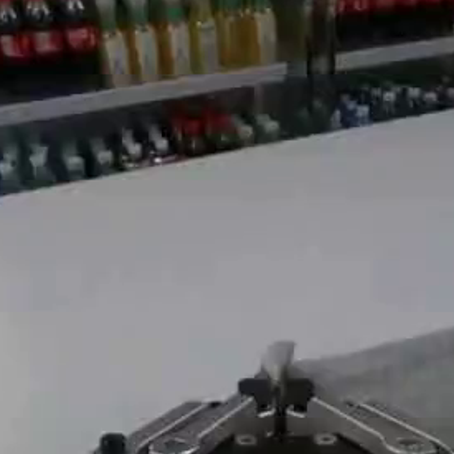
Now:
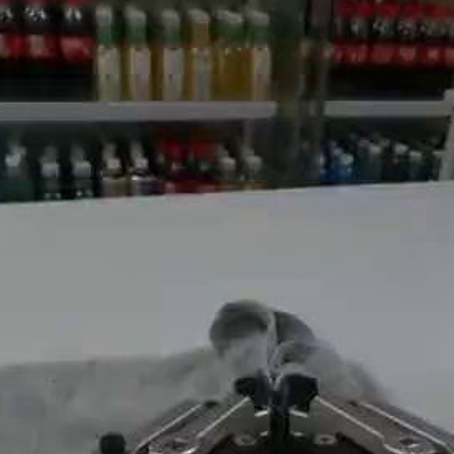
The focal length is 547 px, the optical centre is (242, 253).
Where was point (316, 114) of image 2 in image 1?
[327, 69]
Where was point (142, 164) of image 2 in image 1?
[162, 145]
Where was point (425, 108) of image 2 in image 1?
[435, 46]
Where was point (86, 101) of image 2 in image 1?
[98, 90]
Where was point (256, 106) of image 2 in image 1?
[267, 70]
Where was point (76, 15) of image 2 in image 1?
[79, 5]
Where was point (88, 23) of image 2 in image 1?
[90, 12]
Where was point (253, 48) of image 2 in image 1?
[255, 12]
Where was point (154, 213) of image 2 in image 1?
[204, 173]
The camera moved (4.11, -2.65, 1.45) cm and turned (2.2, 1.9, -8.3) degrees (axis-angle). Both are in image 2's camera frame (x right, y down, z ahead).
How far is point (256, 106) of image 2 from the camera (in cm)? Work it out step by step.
Same point in image 1: (267, 70)
Lens distortion: small
With the camera's turn undone = (267, 70) rotated by (-2.2, -1.9, 8.3) degrees = (273, 97)
Disparity in x = 273 - 256 = 17 px
Pixels from centre = 273 - 242 = 31 px
Depth = (focal length · move right - pixels from centre · move ahead) / disparity = (547 · 4.11 - 31 · 1.45) / 17 = (2248.17 - 44.95) / 17 = 2203.22 / 17 = 129.6 cm
